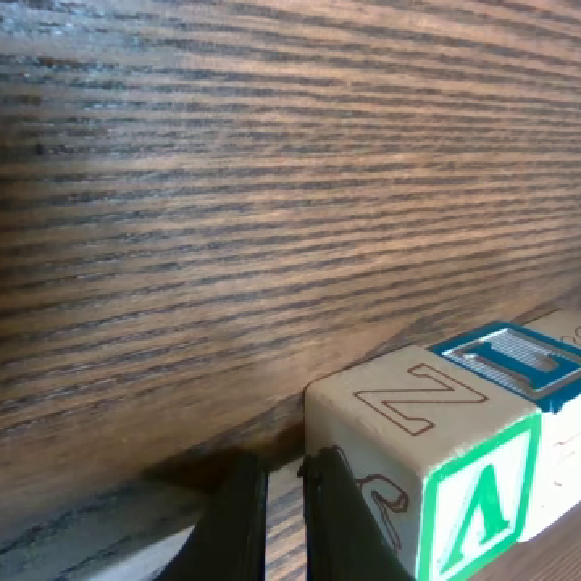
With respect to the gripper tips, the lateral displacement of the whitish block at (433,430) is 26 millimetres to the right.
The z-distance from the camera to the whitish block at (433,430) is 85 millimetres.
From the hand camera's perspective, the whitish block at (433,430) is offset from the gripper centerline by 15 millimetres up.
